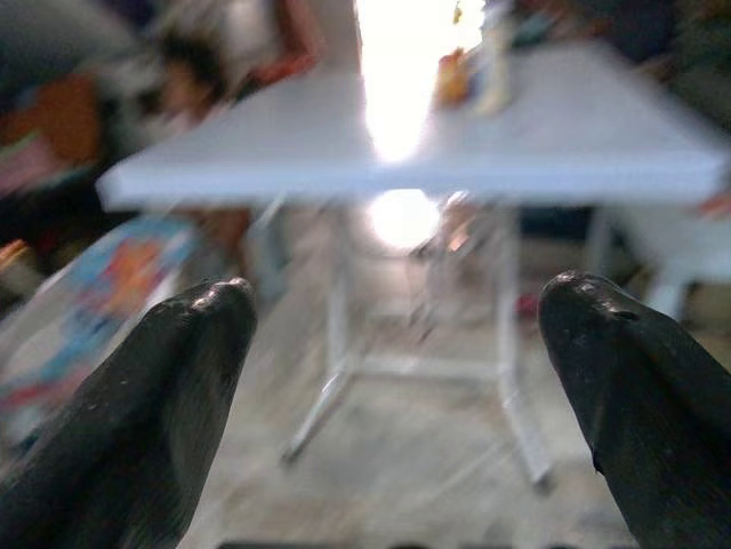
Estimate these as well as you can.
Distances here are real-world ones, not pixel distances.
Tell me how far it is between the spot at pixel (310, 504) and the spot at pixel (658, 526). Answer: 100 cm
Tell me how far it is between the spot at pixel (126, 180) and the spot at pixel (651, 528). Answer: 81 cm
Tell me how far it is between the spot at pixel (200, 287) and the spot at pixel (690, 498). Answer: 8 cm
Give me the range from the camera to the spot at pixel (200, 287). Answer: 9 cm
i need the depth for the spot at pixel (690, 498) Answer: 6 cm
